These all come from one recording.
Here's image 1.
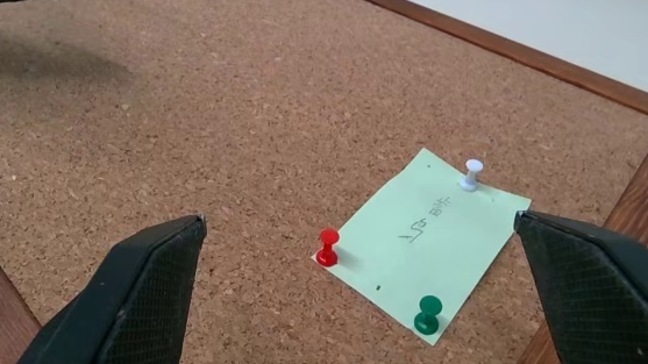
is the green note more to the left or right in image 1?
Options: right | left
right
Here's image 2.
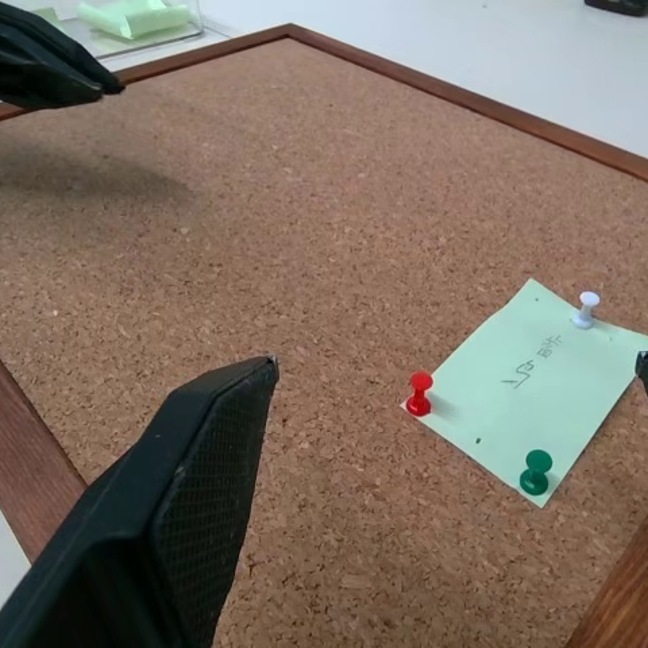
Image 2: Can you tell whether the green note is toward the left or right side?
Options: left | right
right
